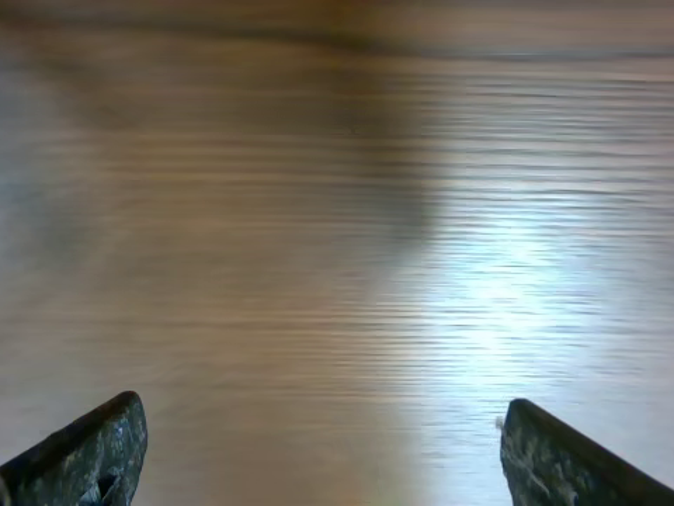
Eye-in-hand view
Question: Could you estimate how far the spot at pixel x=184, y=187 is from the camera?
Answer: ~103mm.

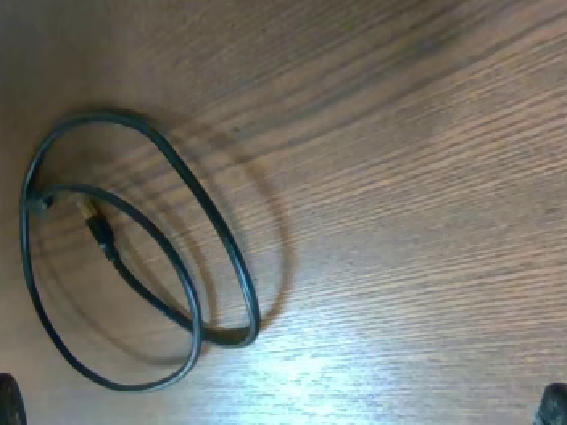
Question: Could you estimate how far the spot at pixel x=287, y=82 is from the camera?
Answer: ~213mm.

